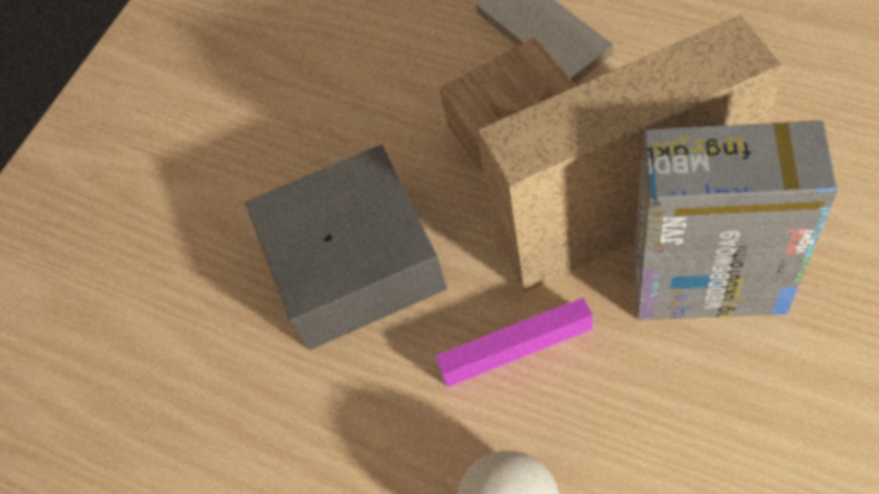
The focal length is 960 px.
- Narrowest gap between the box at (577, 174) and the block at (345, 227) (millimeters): 30
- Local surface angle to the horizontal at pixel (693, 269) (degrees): 90
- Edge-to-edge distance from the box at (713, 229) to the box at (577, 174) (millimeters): 8
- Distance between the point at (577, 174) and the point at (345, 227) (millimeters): 112
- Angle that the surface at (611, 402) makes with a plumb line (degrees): 90
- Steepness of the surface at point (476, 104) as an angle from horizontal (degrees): 0
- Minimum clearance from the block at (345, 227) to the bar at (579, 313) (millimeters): 35
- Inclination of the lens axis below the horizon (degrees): 59
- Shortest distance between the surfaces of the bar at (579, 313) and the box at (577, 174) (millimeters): 20
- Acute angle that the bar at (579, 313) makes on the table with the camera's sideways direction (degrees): 20
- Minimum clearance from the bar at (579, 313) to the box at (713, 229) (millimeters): 20
